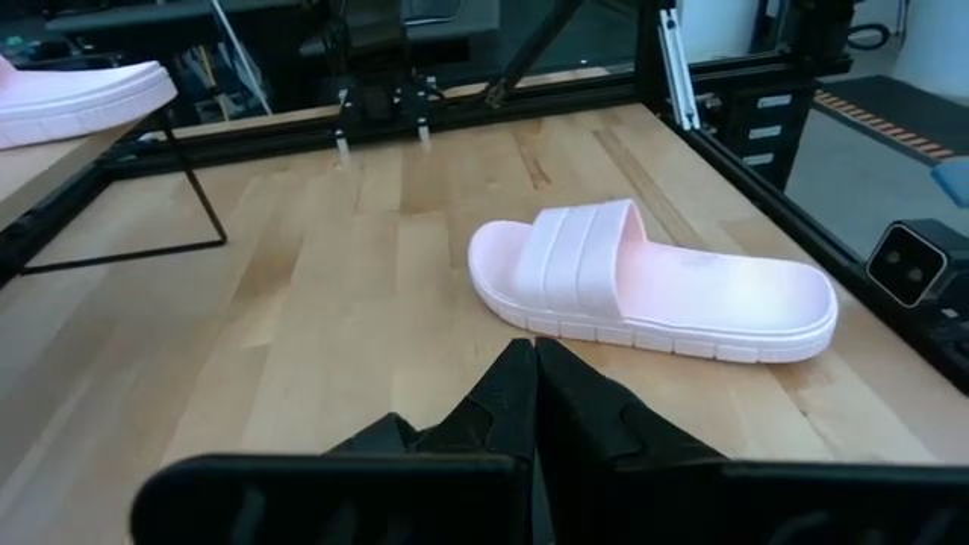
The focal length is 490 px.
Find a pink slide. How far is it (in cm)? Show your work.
Pixel: (651, 280)
Opposite edges: (468, 250), (838, 303)
Apparent size = √((838 − 468)² + (303 − 250)²) = 374 px
Actual size ≈ 24.9 cm
Depth = focal length × actual size / apparent size = 490 × 24.9 / 374 = 32.6 cm
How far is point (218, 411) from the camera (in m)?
0.327
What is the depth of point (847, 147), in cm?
232.0
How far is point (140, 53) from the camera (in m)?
0.932
